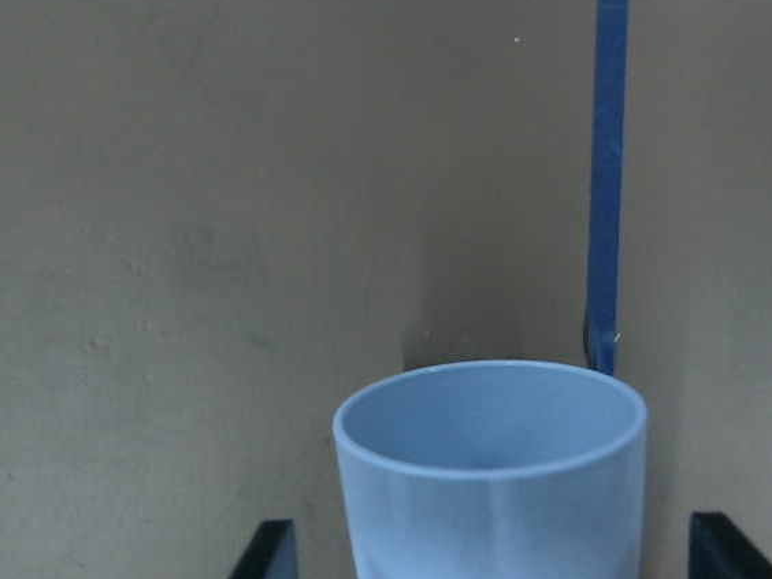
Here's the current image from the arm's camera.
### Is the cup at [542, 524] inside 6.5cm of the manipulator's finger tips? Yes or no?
yes

